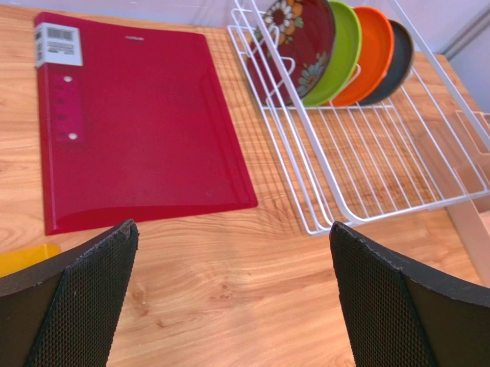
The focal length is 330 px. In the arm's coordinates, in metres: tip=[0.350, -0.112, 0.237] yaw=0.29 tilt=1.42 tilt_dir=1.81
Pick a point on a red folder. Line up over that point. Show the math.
Red folder: pixel (133, 123)
Where the gripper would land: (166, 313)
Gap right in the picture ≈ -0.069 m
Gap up in the picture ≈ 0.224 m
Picture right, in the arm's axes = (cos(yaw), sin(yaw)) = (cos(0.29), sin(0.29)) = (0.958, 0.286)
Picture up, in the arm's axes = (-sin(yaw), cos(yaw)) = (-0.286, 0.958)
Move = gap right * picture right + gap up * picture up = -0.069 * (0.958, 0.286) + 0.224 * (-0.286, 0.958) = (-0.130, 0.195) m
New position = tip + move = (0.350, -0.112) + (-0.130, 0.195) = (0.220, 0.083) m
Length of the move = sqrt((-0.130)^2 + 0.195^2) = 0.234 m
Already lined up (within 0.02 m)? 0.234 >= 0.02, so no
